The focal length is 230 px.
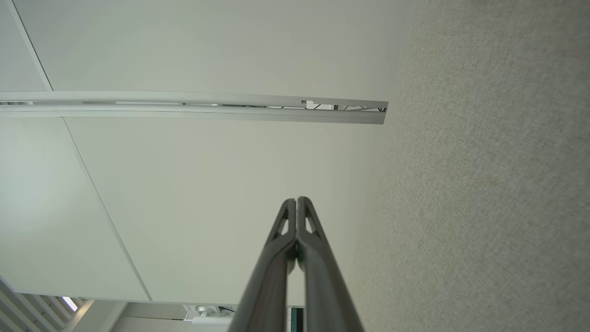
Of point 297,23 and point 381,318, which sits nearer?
point 381,318

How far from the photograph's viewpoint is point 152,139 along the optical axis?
743 millimetres

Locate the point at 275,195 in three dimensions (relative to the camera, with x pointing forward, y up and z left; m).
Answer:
(0.831, -0.048, 0.069)

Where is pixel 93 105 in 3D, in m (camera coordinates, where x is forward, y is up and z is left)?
(0.698, 0.241, 0.633)

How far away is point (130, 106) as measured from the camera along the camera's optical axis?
69.8 cm

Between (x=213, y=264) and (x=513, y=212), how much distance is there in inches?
41.76

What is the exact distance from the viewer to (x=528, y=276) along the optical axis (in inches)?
5.13

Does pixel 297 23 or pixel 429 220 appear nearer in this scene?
pixel 429 220

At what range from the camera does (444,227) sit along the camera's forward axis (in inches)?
8.16

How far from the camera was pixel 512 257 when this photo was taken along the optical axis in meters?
0.141

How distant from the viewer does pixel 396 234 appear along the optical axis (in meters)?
0.304

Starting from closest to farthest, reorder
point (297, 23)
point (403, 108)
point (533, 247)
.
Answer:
1. point (533, 247)
2. point (403, 108)
3. point (297, 23)

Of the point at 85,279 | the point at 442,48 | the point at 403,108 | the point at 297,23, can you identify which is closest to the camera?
the point at 442,48

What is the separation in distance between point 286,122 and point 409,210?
0.514 m

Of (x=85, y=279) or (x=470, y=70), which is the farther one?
(x=85, y=279)

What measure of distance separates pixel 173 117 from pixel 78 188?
1.633 ft

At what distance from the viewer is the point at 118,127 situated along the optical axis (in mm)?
725

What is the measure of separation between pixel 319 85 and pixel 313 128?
4.97 inches

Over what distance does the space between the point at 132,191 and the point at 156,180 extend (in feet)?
0.387

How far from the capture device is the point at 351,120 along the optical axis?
0.695m

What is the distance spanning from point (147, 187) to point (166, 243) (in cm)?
27.1

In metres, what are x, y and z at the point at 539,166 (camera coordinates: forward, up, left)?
(0.126, 0.009, -0.143)

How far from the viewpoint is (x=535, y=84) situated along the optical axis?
0.129 meters
